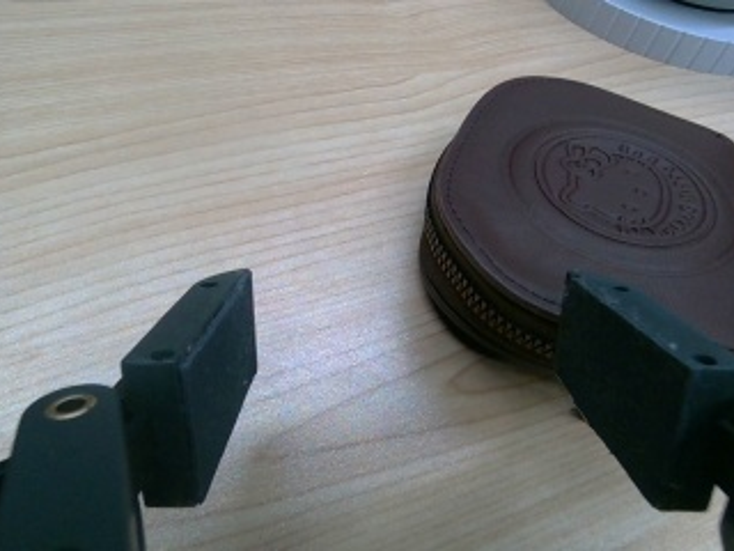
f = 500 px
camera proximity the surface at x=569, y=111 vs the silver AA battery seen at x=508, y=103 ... Silver AA battery not found.
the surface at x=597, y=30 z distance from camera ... 0.251 m.
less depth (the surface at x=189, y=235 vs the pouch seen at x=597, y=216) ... The pouch seen at x=597, y=216.
